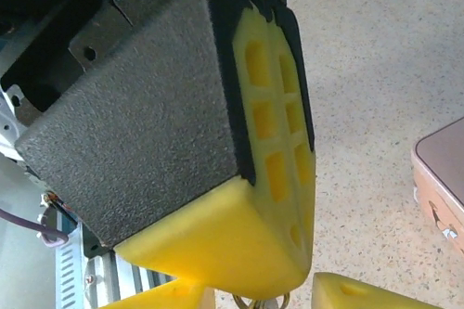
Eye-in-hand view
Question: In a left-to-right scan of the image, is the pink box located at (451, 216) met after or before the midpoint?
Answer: After.

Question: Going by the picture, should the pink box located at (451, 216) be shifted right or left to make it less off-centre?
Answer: Left.

